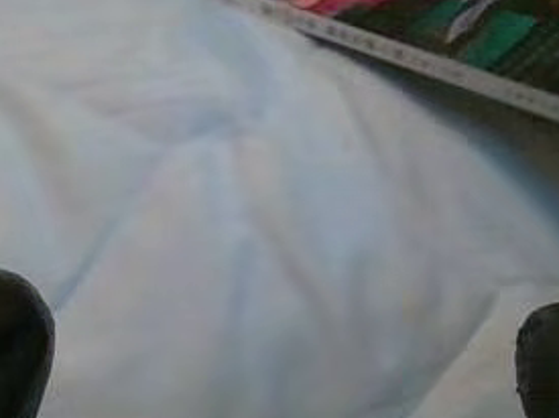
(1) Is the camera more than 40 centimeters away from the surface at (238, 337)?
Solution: No
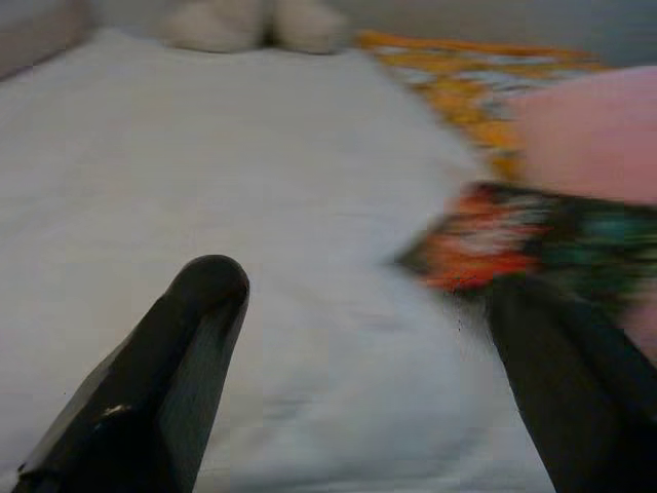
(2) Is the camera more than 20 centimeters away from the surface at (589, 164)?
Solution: Yes
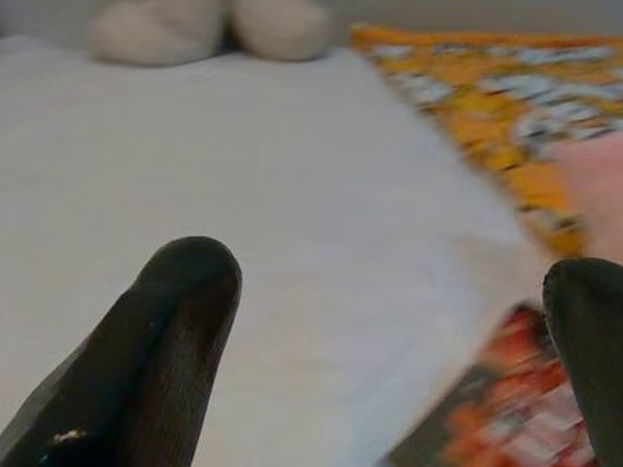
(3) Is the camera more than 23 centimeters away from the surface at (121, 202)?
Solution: Yes
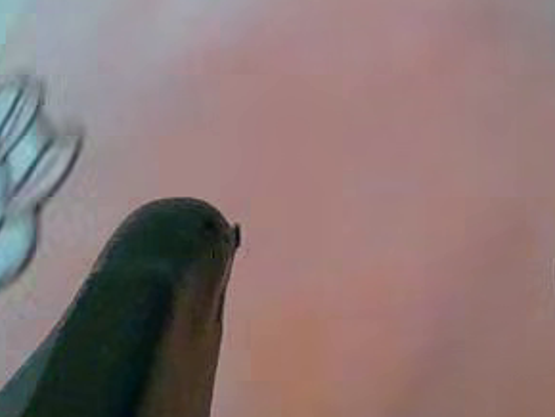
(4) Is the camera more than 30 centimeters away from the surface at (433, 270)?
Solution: No
